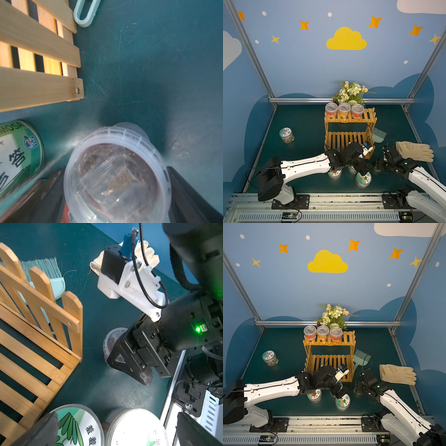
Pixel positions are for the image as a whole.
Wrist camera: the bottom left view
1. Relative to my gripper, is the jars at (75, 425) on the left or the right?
To grasp the jars at (75, 425), the jaws have to slide left.
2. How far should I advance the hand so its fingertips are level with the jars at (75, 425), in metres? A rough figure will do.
For the fingertips to be even with the jars at (75, 425), the arm must advance 0.03 m.
